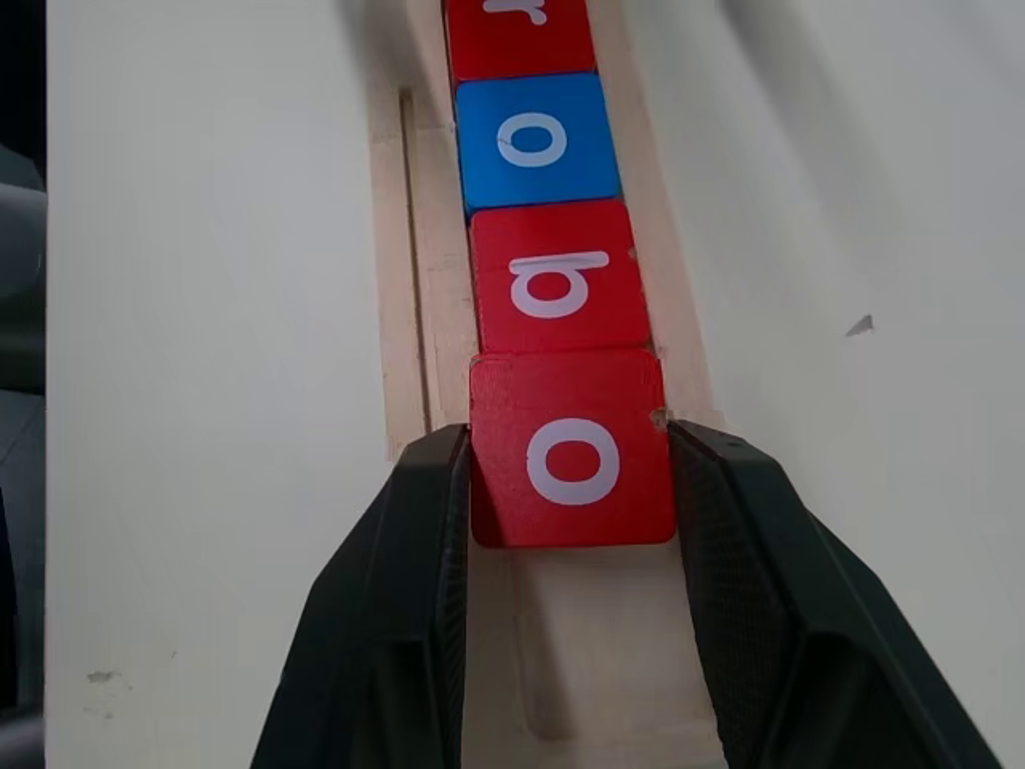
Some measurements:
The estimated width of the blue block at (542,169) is 28 millimeters.
